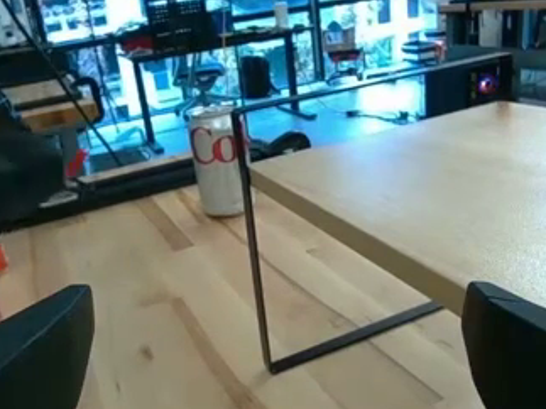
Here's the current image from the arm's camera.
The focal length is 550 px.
From where the picture was taken, the point at column 403, row 217 is about 9.5 inches away.
Comparing how far the point at column 519, row 392 and the point at column 154, row 78 are from the camera, the farther is the point at column 154, row 78.
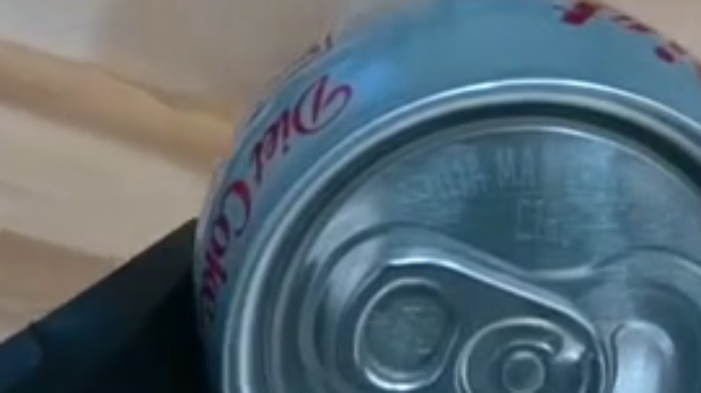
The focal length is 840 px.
From where the picture was taken, the point at column 673, row 143 is about 2.7 inches away.
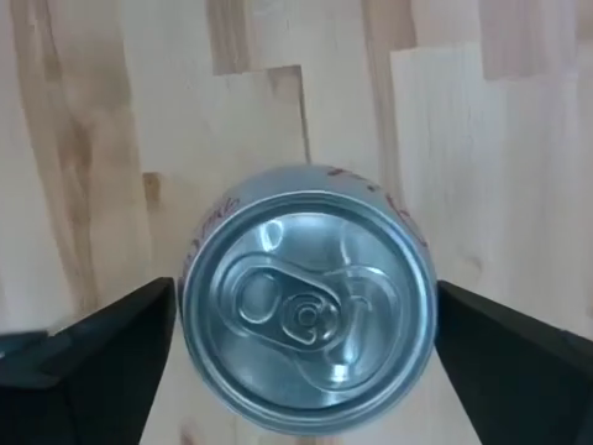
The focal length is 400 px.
From where the picture was taken, the point at column 119, row 283 is about 8.2 inches away.
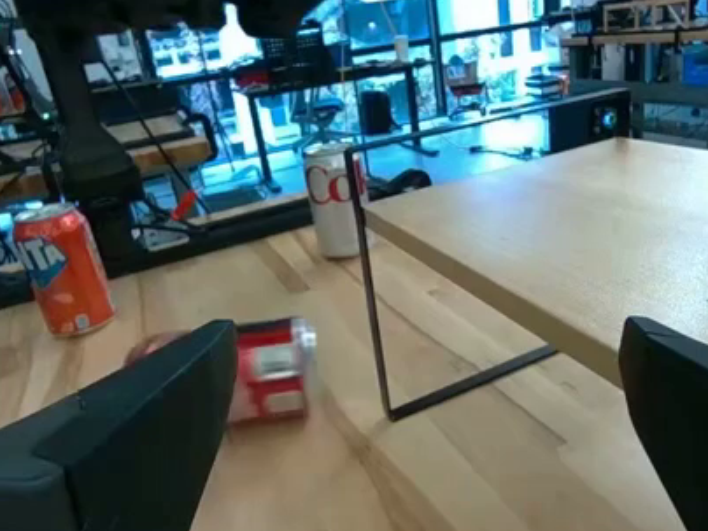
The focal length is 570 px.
From where the picture was taken, the point at column 477, row 446 is about 13.6 inches away.
